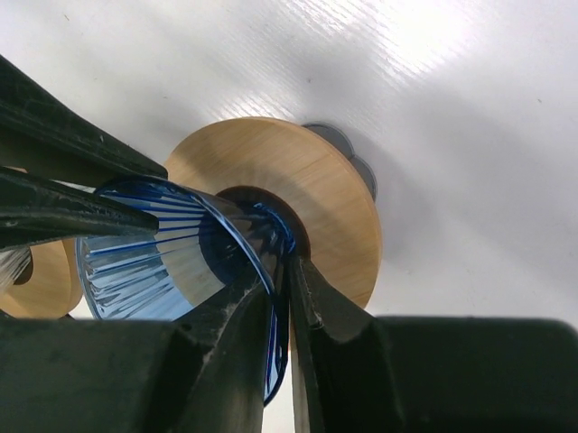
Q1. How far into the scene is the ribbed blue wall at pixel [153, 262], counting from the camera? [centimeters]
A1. around 16.7 centimeters

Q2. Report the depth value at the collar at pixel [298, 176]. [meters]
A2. around 0.152 meters

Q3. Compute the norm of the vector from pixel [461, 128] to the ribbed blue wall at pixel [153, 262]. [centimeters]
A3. around 18.5 centimeters

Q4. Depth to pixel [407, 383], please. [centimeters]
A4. around 2.9 centimeters

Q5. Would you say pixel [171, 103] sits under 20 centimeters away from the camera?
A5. no

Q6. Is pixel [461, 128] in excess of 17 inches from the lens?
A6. no

